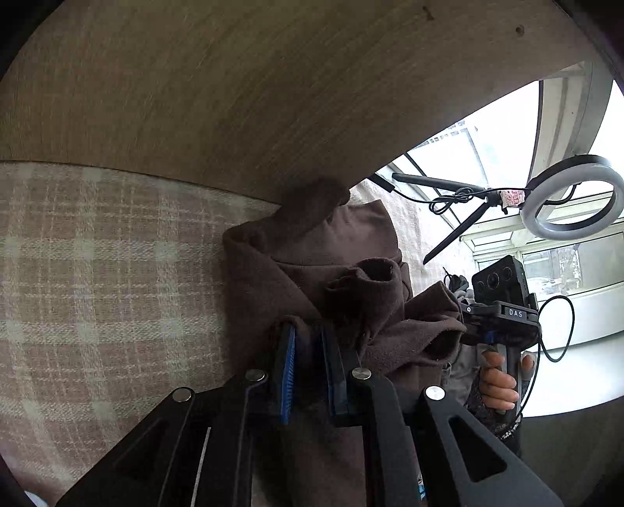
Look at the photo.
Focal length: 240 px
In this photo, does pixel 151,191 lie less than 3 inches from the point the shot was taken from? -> No.
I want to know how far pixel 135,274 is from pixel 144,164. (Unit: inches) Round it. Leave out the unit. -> 2
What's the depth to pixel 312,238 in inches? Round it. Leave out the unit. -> 7
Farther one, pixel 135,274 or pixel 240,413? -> pixel 135,274
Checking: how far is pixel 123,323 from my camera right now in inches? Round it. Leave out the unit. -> 3
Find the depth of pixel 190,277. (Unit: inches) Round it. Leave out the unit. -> 5
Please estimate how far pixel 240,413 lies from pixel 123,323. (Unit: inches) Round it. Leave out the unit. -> 3
